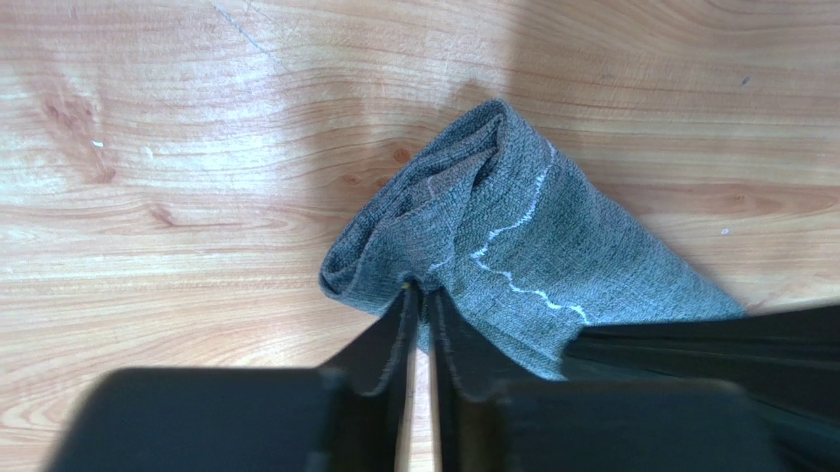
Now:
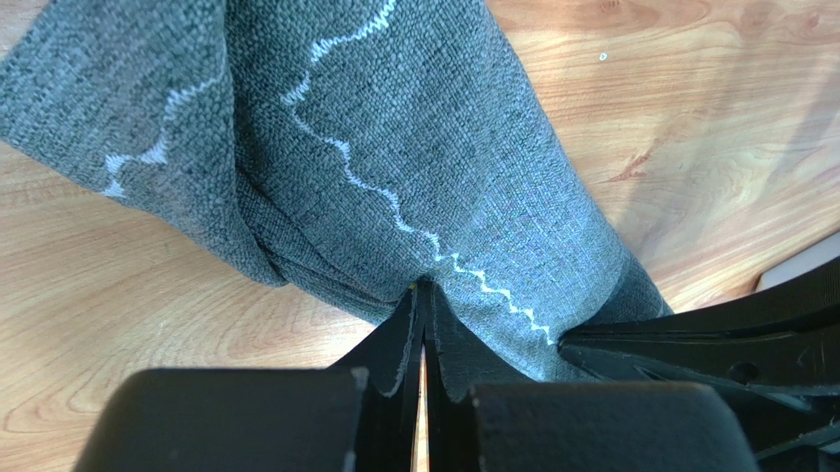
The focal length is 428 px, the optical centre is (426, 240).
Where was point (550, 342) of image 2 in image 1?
hidden
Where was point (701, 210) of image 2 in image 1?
hidden
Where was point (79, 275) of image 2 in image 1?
[344, 326]
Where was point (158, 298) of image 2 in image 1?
hidden
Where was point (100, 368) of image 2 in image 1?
hidden
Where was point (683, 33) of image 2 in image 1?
[807, 217]
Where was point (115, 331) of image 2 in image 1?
hidden
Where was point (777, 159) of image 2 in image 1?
out of view
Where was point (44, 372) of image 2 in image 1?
hidden
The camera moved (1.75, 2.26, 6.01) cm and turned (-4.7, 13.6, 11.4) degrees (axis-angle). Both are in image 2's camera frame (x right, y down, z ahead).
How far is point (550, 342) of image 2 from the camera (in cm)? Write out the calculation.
Same point in image 1: hidden, so can't triangulate
Depth by eye ≈ 20.4 cm
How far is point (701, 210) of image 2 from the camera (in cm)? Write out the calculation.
Same point in image 1: hidden, so can't triangulate
Depth by eye ≈ 23.9 cm
